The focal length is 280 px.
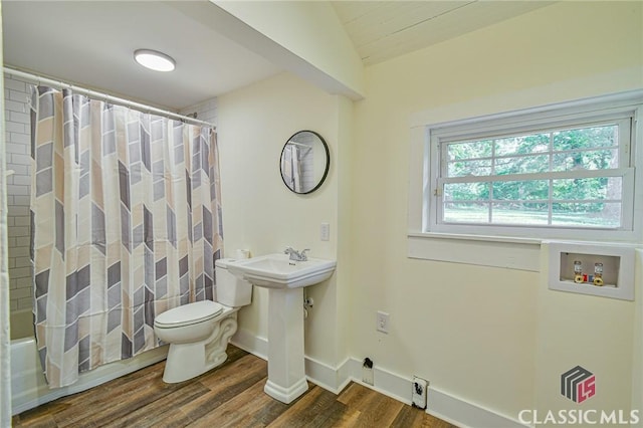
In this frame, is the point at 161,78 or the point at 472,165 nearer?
the point at 472,165

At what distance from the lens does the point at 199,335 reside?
2.06 meters

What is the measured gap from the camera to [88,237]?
76.1 inches

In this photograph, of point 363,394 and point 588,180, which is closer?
point 588,180

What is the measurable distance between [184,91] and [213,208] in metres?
1.10

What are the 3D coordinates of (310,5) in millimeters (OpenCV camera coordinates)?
(-57, -1127, 1534)

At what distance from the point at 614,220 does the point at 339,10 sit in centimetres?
184

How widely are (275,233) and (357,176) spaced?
80 cm

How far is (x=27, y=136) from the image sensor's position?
89.0 inches

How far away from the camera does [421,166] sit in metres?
1.77

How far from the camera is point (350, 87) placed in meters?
1.82

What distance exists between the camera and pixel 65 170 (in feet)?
6.01

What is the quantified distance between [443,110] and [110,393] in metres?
2.82

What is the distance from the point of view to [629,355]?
1.20 meters

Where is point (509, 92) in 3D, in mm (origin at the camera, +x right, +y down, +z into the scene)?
(989, -635, 1489)

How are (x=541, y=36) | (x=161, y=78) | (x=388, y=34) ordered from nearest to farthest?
(x=541, y=36), (x=388, y=34), (x=161, y=78)

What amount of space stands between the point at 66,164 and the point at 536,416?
9.90 feet

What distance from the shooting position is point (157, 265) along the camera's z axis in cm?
225

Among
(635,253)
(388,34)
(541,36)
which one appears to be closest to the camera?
(635,253)

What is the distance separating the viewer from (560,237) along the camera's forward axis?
1470 millimetres

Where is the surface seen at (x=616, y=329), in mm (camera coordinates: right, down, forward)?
(1280, 499, 1231)

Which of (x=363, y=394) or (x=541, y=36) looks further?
(x=363, y=394)

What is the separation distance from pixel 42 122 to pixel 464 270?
2729 mm
